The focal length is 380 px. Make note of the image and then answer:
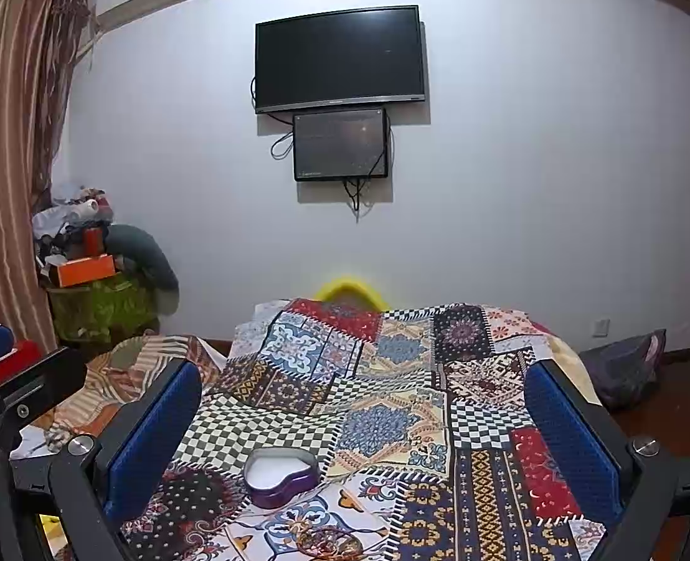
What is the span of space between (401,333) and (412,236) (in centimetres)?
70.0

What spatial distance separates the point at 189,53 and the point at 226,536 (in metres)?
1.985

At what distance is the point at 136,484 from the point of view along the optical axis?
7.2 cm

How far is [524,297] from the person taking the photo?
1587 millimetres

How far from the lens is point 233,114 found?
161.4cm

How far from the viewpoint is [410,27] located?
132.6 cm

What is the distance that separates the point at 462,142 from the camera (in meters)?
1.476

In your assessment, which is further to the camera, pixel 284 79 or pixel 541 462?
pixel 284 79

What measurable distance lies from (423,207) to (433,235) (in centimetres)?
12.3

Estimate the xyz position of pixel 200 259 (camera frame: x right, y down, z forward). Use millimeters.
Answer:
(-715, -98, 1818)

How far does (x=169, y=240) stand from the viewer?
1823mm

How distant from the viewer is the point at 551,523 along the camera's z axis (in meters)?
0.308

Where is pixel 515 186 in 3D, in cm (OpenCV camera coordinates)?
(71.7, -39.0, 147.7)

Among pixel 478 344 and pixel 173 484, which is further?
pixel 478 344

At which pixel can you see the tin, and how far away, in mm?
(281,474), 450 mm

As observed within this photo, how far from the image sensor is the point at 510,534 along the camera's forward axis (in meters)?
0.304

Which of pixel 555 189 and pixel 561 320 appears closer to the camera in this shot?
pixel 555 189

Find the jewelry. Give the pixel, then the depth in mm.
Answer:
(328,538), 326 mm

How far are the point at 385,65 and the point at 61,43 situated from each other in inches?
75.61
